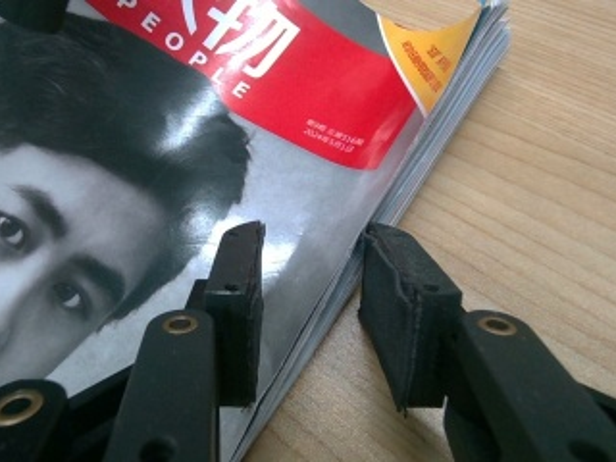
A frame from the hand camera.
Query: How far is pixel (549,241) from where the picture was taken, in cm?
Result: 11.9 cm.
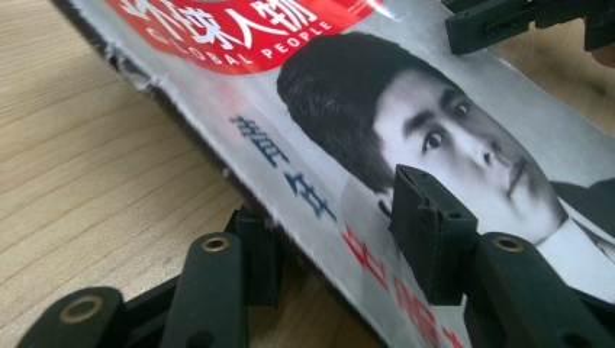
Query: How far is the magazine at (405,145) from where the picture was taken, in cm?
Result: 12.8 cm.
